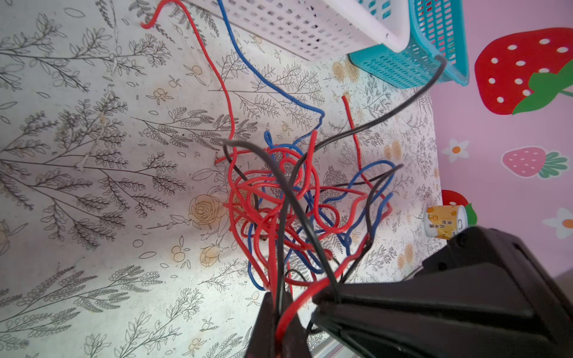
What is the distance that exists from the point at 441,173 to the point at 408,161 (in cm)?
25.6

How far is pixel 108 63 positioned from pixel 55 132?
0.194 feet

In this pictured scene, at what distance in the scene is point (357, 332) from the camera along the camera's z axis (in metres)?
0.08

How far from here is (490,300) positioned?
79mm

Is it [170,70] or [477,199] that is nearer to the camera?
[170,70]

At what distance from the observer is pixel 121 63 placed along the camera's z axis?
0.15 metres

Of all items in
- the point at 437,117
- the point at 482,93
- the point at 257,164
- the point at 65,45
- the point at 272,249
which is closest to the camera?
the point at 272,249

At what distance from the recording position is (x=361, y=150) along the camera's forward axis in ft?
1.11

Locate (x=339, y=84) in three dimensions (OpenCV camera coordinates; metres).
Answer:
(0.097, -0.152, 0.314)

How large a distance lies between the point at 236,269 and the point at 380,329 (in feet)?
0.49

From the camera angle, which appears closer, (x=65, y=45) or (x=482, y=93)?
(x=65, y=45)

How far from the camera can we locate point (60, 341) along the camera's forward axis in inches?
5.00

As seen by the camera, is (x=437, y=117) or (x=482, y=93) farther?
(x=437, y=117)

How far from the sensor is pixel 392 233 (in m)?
0.38

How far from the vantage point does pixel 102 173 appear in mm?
144

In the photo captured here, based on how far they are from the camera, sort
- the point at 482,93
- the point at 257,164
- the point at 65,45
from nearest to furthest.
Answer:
the point at 65,45 < the point at 257,164 < the point at 482,93

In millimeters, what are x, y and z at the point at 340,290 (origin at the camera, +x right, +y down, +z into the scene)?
(27, 41, 86)

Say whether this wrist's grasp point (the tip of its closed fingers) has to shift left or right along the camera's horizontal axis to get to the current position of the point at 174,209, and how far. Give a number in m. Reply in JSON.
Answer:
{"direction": "left", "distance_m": 0.087}

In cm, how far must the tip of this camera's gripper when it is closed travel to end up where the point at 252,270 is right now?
11.9

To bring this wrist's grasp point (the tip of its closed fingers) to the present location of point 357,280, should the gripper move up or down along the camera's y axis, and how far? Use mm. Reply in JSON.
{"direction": "down", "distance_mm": 83}

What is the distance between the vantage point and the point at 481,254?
3.92 inches

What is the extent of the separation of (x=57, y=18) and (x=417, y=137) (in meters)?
0.60

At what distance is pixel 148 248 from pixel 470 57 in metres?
0.81

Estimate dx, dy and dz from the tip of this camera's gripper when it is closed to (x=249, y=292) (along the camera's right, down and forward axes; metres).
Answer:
(-0.028, 0.048, 0.110)

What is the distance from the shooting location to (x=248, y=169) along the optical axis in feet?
0.70

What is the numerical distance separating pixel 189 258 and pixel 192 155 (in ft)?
0.28

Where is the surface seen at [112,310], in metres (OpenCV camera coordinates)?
(-0.118, 0.081, 0.143)
